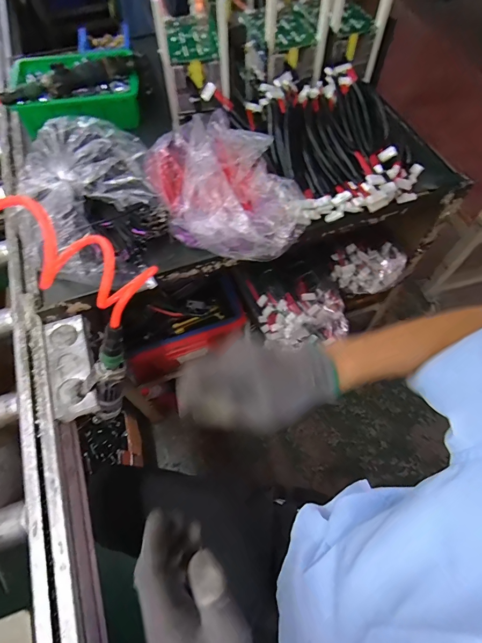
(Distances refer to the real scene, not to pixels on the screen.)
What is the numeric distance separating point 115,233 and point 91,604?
1.620ft

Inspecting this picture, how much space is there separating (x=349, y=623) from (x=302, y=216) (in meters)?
0.520

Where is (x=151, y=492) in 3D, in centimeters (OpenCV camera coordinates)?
(-14.7, 28.2, 56.7)

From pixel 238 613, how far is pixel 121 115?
2.611 feet

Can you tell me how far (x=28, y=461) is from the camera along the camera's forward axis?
1.409 ft

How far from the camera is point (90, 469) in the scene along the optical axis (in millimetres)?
1013

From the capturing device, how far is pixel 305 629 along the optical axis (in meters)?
0.386

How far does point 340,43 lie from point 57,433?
816 mm

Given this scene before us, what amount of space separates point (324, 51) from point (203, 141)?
0.951 ft

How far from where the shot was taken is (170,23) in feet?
2.129

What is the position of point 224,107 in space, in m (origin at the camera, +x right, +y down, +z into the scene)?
(-0.031, -0.403, 0.649)

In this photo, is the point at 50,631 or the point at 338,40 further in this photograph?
the point at 338,40

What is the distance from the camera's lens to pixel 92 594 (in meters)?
0.406

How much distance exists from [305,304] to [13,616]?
25.86 inches

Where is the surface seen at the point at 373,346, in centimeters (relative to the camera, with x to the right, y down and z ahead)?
(15.0, 2.9, 39.0)

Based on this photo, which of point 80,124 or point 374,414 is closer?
point 80,124

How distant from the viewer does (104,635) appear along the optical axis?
1.319 feet

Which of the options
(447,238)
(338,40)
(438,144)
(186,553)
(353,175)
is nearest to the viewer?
(186,553)

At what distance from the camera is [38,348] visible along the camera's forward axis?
499mm

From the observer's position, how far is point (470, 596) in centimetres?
19.2

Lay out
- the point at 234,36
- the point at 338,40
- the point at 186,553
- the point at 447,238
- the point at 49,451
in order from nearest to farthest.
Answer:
the point at 186,553 < the point at 49,451 < the point at 338,40 < the point at 234,36 < the point at 447,238

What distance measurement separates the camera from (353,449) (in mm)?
1138
